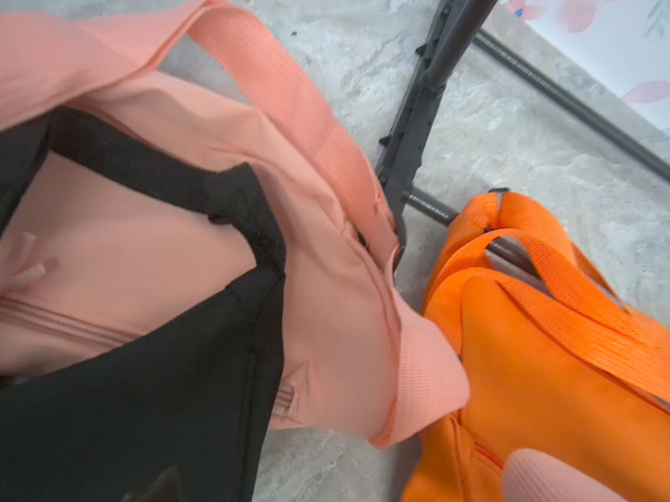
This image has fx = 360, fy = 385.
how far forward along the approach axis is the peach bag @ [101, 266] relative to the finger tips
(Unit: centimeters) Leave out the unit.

9.5

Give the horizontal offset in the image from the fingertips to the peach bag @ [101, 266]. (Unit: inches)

4.8 left

